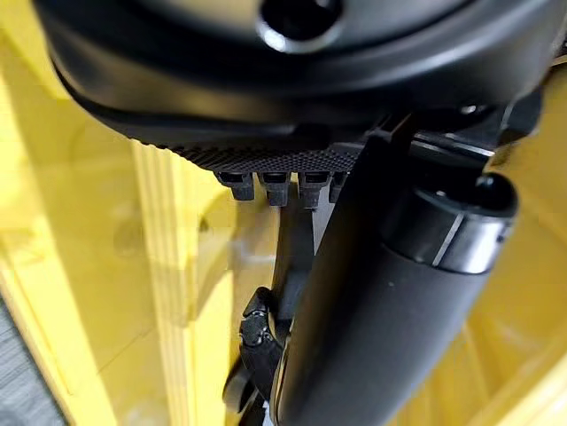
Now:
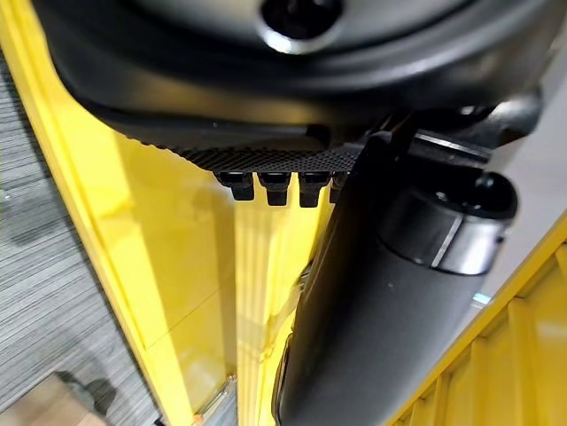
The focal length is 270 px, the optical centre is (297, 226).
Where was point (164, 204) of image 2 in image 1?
[87, 233]
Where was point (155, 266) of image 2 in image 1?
[78, 300]
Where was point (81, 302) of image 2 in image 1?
out of view
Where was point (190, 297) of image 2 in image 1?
[123, 333]
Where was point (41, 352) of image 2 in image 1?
out of view
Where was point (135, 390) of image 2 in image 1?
out of view
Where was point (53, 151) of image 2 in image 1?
out of view
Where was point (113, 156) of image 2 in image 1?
[28, 185]
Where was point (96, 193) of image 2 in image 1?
[8, 223]
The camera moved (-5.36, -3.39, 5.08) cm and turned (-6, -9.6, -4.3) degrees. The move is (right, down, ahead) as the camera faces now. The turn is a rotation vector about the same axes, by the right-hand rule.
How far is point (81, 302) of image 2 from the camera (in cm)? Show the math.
Same point in image 1: out of view, so can't triangulate
Estimated depth ≈ 73.7 cm
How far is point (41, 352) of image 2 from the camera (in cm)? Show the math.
Same point in image 1: out of view, so can't triangulate
Estimated depth ≈ 68.9 cm
